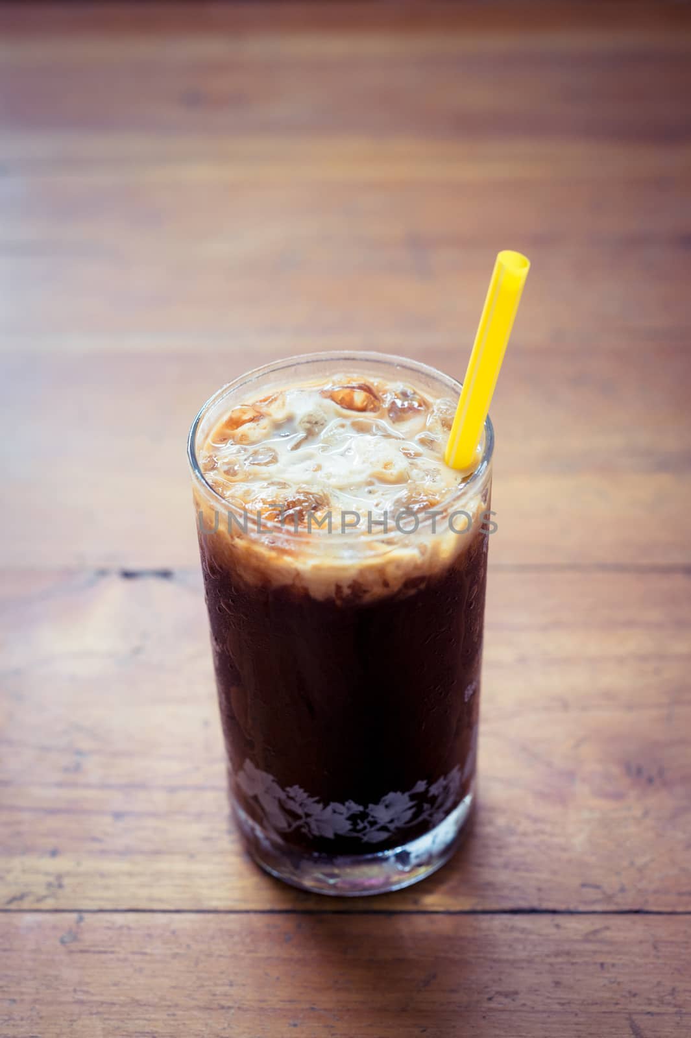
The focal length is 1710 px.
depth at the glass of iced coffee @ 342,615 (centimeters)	41
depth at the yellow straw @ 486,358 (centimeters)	39
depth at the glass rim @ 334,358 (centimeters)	45
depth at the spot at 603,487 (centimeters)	59
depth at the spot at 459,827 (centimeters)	47
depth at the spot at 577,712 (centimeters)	51
